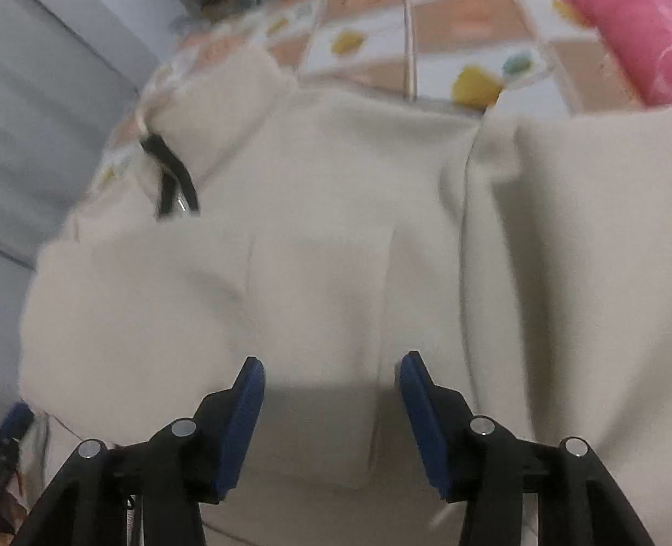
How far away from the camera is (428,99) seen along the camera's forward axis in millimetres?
173

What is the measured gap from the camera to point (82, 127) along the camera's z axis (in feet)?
3.437

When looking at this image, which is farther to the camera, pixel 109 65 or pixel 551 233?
pixel 109 65

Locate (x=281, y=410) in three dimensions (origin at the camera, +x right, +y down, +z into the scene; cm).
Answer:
(-2.2, 5.5, 12.5)

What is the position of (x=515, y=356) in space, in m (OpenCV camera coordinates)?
(0.057, 0.026, 0.093)

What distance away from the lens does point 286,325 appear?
133mm

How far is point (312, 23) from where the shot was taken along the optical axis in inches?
10.60

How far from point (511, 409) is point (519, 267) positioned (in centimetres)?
4.7

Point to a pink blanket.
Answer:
[661,24]

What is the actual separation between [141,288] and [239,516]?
14.1 cm

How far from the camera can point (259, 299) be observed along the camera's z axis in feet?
0.460

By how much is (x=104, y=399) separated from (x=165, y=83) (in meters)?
0.391

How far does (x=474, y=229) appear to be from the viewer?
113mm

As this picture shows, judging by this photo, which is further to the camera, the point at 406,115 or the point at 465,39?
the point at 465,39

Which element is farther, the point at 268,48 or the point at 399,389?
the point at 268,48

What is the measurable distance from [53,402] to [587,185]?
1.183ft

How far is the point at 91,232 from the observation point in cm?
25.8

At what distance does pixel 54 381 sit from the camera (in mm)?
194
